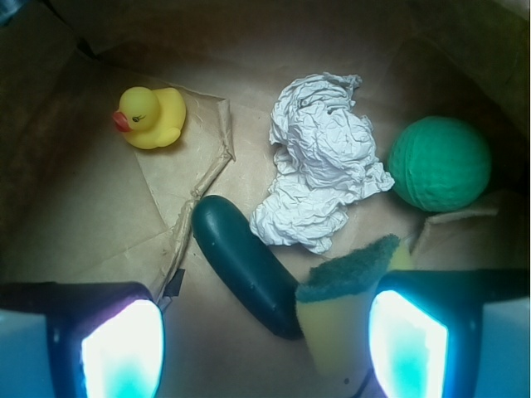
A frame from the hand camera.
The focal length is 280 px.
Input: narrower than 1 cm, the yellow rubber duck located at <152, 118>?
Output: no
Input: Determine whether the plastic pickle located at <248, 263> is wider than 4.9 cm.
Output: no
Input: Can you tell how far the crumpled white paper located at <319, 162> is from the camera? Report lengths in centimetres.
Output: 10.7 cm
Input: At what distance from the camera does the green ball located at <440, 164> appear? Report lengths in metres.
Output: 0.101 m
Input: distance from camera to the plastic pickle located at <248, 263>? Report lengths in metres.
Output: 0.116 m
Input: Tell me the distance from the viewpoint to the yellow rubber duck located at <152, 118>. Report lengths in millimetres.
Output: 125 mm
